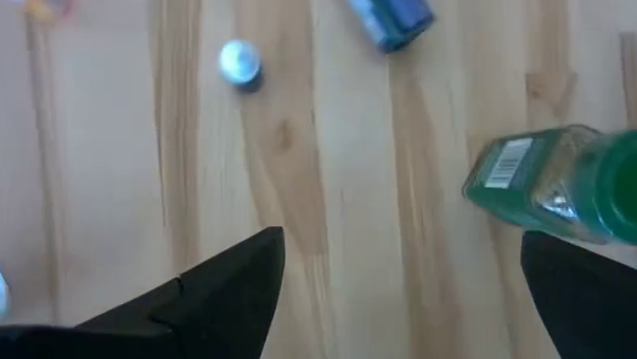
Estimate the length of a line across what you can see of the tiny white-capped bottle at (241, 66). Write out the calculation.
True size: about 2.0 cm
Edge pixels: (219, 66), (261, 66)
Size in the image = 261 - 219 = 42 px
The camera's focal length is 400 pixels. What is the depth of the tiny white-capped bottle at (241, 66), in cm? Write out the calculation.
Distance from the camera = focal length * true size / size in the image = 400 * 2.0 / 42 = 19.0 cm
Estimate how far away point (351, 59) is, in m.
0.233
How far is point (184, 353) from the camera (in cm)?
6.0
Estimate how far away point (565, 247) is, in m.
0.092
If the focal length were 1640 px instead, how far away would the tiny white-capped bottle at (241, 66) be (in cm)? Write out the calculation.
Distance from the camera = focal length * true size / size in the image = 1640 * 2.0 / 42 = 78.1 cm
